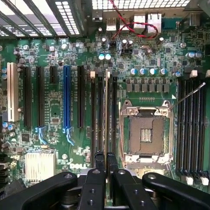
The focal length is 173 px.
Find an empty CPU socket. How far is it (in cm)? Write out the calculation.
Location: (145, 133)
Opposite edges: (146, 107), (146, 162)
Size in the image = 162 - 107 = 55 px
Real size ≈ 8.0 cm
Depth = focal length * real size / size in the image = 173 * 8.0 / 55 = 25.2 cm
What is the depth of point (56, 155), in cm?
26.4
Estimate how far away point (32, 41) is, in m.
0.257
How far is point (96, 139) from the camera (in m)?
0.255
